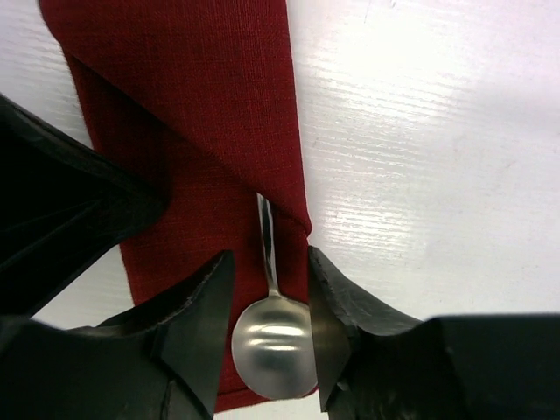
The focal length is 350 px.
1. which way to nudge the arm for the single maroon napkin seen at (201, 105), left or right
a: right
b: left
b
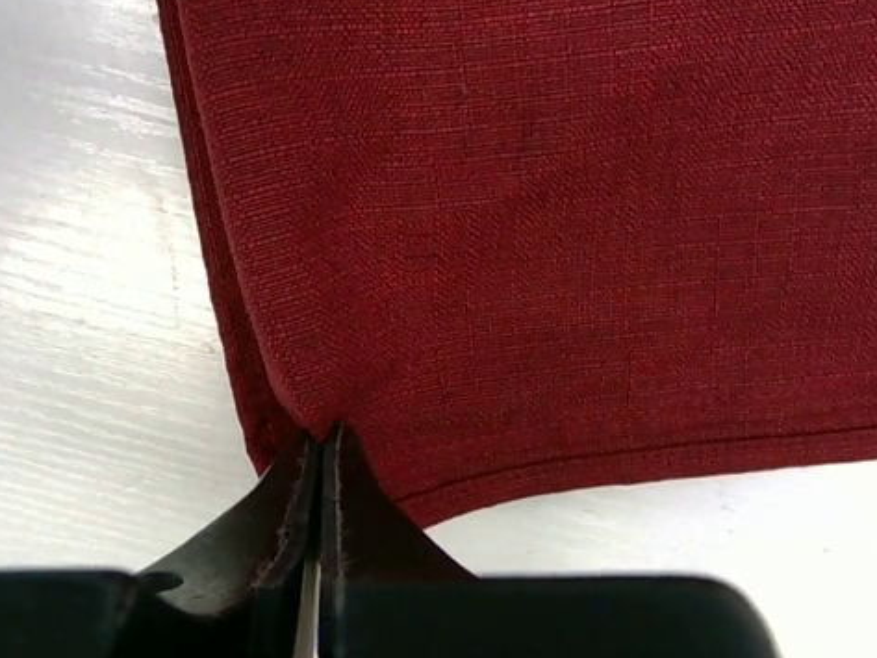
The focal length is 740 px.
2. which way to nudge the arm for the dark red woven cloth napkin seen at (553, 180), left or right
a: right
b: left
a
